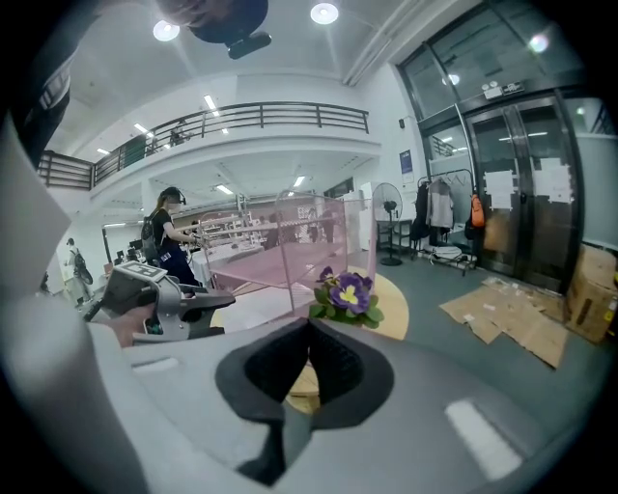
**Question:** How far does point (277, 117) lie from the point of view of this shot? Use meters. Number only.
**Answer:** 2.510

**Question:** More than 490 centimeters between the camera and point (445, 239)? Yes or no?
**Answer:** no

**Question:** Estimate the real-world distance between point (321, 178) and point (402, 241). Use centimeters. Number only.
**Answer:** 344.8

